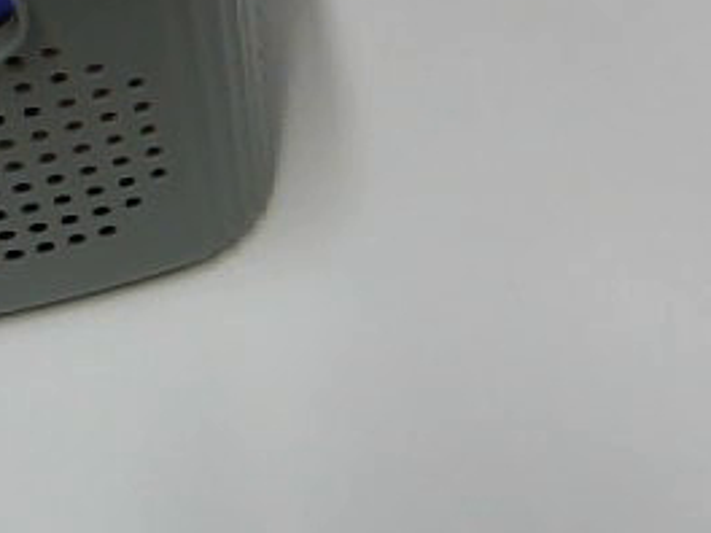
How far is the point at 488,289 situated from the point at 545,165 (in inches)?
2.32

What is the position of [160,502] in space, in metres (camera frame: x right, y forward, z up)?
(-0.059, 0.399, -0.071)

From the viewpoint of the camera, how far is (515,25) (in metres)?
0.521

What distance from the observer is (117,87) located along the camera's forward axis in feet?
1.209

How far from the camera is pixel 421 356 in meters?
0.427

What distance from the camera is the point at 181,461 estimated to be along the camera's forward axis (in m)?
0.407

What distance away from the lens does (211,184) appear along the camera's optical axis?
16.49 inches

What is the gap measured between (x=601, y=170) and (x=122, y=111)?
0.589ft

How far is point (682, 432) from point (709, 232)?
78 mm

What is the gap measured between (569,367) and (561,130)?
4.01 inches

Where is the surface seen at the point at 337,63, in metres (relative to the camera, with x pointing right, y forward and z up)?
(-0.007, 0.512, 0.079)

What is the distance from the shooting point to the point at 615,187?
18.39 inches

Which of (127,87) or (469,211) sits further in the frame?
(469,211)

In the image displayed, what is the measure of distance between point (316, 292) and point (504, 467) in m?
0.087

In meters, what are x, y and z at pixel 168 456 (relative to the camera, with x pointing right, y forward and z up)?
(-0.058, 0.409, -0.059)

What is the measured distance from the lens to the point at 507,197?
1.529ft

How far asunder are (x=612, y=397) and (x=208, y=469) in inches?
4.91

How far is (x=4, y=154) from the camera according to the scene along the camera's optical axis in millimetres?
376

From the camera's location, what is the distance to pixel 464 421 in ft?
1.351
